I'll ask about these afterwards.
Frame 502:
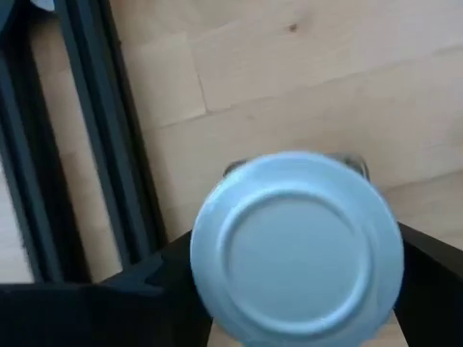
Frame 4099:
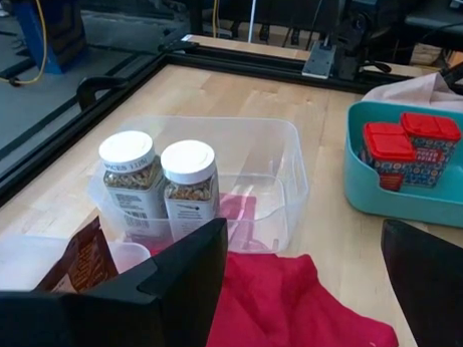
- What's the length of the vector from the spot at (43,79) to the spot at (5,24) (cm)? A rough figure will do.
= 151
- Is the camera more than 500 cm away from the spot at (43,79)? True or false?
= False.
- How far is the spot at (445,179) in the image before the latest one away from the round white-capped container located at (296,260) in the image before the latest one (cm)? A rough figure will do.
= 13
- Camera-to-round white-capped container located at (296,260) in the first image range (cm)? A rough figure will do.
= 6
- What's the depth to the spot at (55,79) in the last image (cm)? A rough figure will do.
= 269
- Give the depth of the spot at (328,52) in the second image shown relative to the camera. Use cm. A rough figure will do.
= 68
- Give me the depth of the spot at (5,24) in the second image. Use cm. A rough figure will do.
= 362
